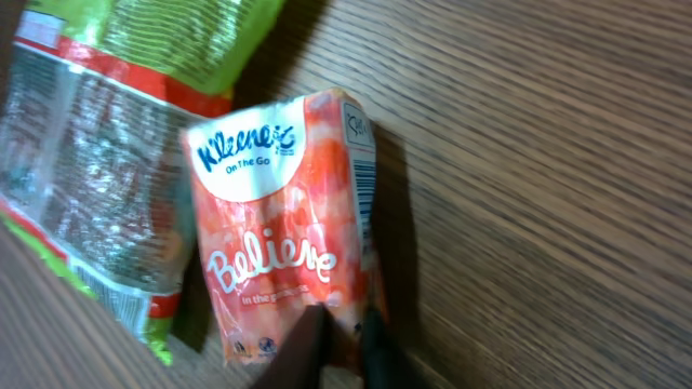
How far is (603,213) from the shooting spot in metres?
0.090

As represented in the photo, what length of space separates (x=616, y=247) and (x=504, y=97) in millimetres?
49

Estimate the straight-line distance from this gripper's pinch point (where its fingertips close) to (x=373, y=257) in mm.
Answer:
20

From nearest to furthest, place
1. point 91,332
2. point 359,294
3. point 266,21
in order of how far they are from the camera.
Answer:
point 359,294 → point 266,21 → point 91,332

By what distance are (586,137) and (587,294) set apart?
4.1 centimetres

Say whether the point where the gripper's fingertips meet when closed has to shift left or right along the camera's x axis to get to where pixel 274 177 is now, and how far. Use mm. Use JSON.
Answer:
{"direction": "left", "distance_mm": 18}

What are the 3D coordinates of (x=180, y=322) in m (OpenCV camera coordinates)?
(-0.066, 0.053, 0.142)

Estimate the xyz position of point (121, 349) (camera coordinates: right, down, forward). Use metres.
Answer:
(-0.098, 0.069, 0.155)

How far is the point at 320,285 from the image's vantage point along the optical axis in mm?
87

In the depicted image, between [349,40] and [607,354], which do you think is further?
[349,40]

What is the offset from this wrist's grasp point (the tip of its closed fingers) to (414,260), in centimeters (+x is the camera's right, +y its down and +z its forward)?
(2.2, -1.4, 1.3)

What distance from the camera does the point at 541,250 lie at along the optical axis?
95mm

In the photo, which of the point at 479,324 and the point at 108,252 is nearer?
the point at 479,324

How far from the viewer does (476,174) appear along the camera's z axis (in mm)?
102

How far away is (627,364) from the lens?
0.086 m

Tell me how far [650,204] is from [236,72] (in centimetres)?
12.7

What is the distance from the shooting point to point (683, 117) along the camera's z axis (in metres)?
0.085

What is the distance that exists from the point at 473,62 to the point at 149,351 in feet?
0.550

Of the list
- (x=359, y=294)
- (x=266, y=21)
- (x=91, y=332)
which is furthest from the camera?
(x=91, y=332)

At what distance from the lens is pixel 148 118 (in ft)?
0.386

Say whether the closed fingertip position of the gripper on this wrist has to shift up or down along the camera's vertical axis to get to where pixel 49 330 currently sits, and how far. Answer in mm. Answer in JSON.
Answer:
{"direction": "down", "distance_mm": 34}

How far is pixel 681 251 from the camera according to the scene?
84 millimetres

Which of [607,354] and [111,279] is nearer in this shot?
[607,354]

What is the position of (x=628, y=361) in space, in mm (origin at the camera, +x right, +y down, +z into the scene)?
(71, 42, 86)

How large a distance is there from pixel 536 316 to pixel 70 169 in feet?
0.541

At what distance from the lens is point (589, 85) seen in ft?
0.304
